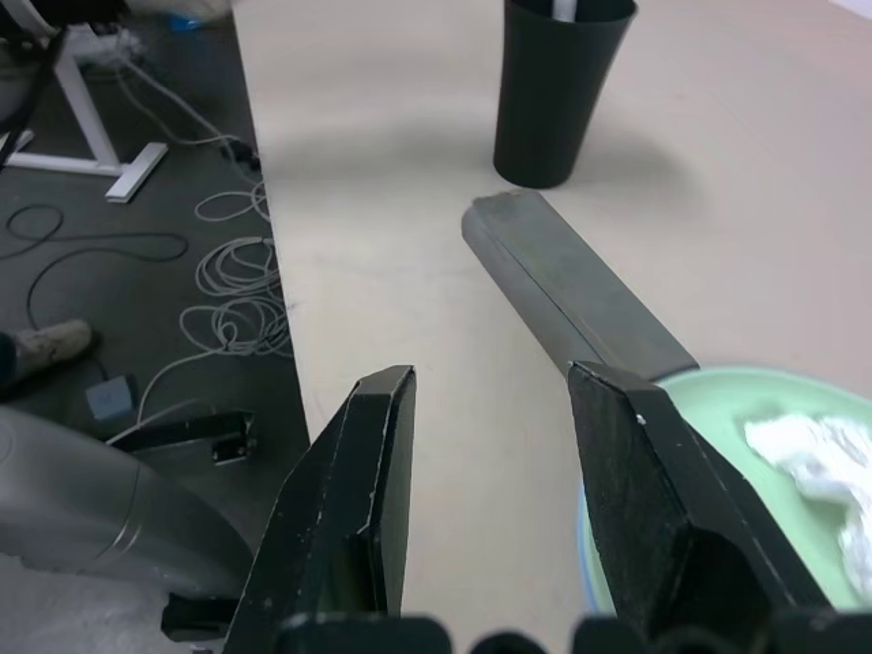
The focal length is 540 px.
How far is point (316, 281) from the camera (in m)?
0.28
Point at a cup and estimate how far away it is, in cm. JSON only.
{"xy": [556, 86], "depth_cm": 30.0}
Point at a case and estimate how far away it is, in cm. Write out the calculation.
Pixel: (572, 296)
Endpoints: (533, 332), (606, 264)
Apparent size = √((606 − 533)² + (332 − 264)²) = 100 px
Actual size ≈ 5.1 cm
Depth = focal length × actual size ÷ apparent size = 540 × 5.1 ÷ 100 = 27.5 cm
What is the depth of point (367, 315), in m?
0.27
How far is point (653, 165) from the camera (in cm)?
37.1
